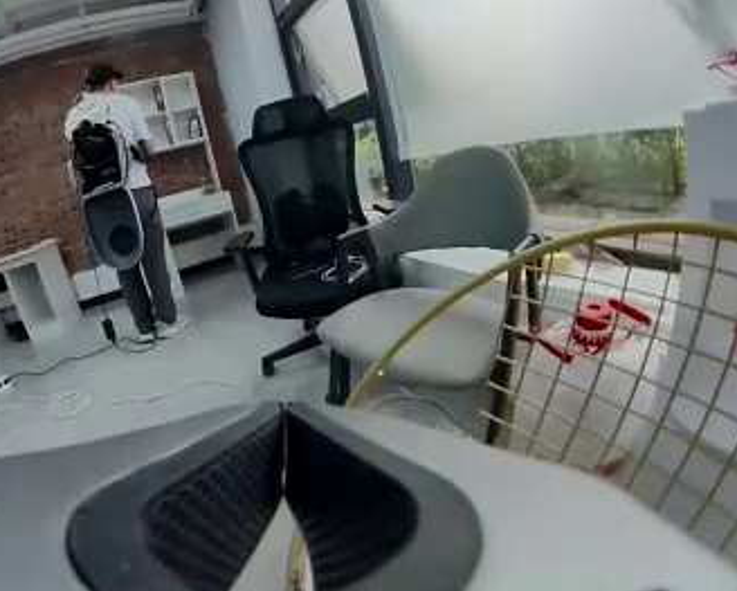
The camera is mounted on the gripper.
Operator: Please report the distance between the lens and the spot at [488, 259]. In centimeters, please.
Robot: Approx. 117.5 cm
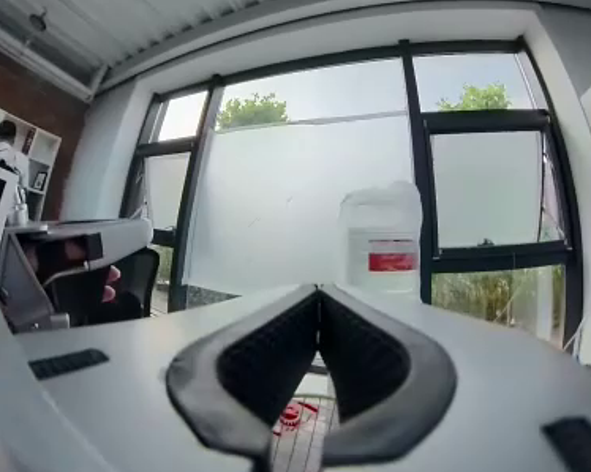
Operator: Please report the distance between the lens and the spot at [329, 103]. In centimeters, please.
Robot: Approx. 153.0 cm
